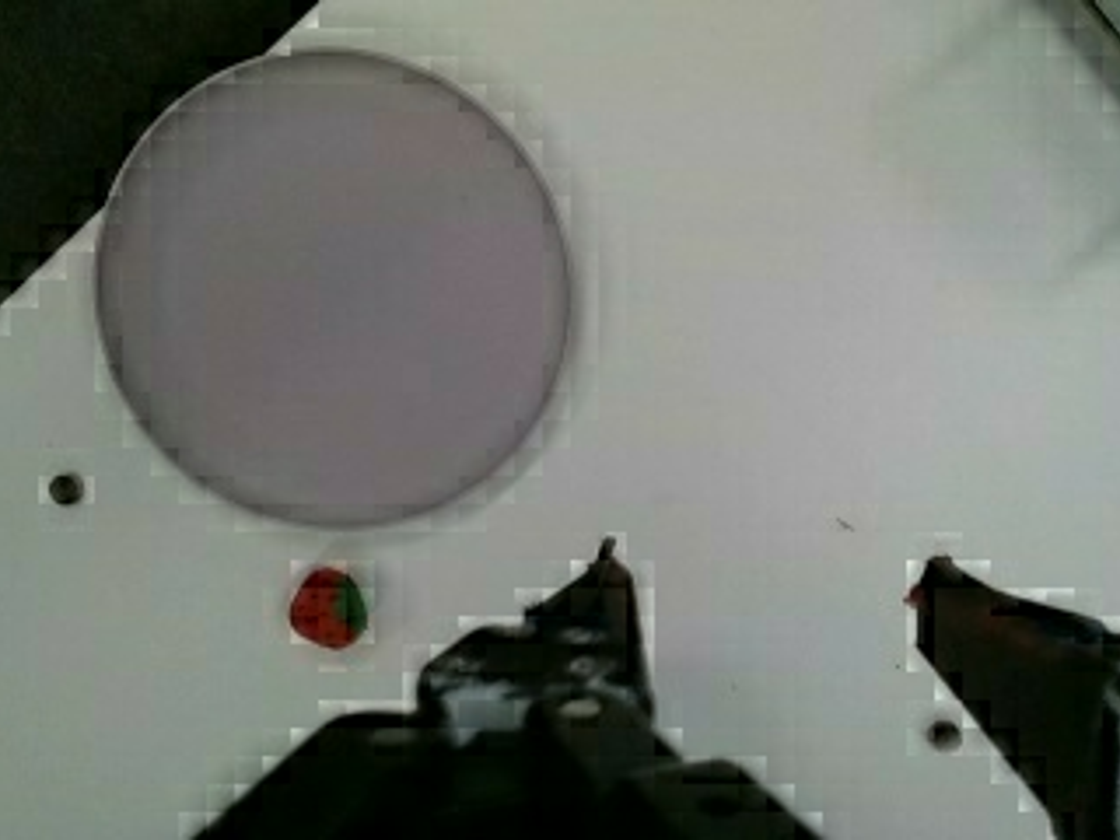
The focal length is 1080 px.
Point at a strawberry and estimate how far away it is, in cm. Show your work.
Position in the image: (330, 607)
Opposite edges: (288, 609), (365, 609)
Apparent size = 365 - 288 = 77 px
Actual size ≈ 3.8 cm
Depth = focal length × actual size / apparent size = 1080 × 3.8 / 77 = 53.3 cm
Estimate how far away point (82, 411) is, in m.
0.550
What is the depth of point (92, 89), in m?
1.343
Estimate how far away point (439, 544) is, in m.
0.547
